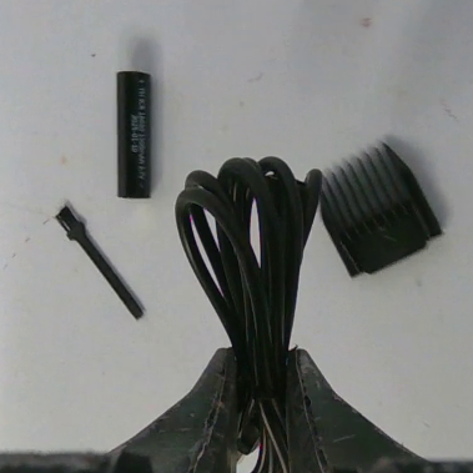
The arm must reach the short black cylinder @ (135, 81), starting from the squarish comb attachment @ (381, 222); which direction across the image is that, left or right?
a) right
b) left
b
If tape were laid horizontally from the left edge of the picture, which would it reach only using more tape, the squarish comb attachment @ (381, 222) or the short black cylinder @ (135, 81)?
a) the squarish comb attachment
b) the short black cylinder
a
Cropping away the upper part of the picture bit by bit, which of the short black cylinder @ (135, 81) or the squarish comb attachment @ (381, 222) is the last to remain?
a) the squarish comb attachment
b) the short black cylinder
a
